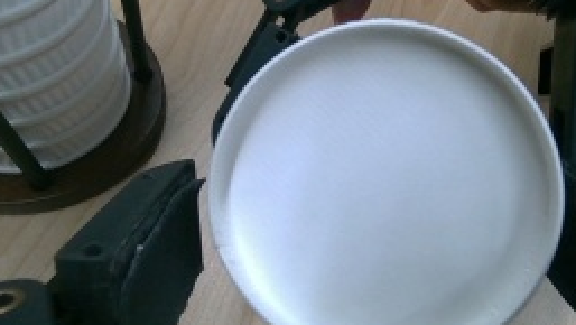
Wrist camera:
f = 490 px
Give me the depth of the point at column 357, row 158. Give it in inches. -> 3.0 in.
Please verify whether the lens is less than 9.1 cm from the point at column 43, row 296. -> Yes.
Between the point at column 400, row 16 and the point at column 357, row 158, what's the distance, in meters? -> 0.230 m.
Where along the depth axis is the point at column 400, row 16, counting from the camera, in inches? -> 11.1 in.
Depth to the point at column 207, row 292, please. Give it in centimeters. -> 19.2 cm.
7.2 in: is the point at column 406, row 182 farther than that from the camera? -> No.
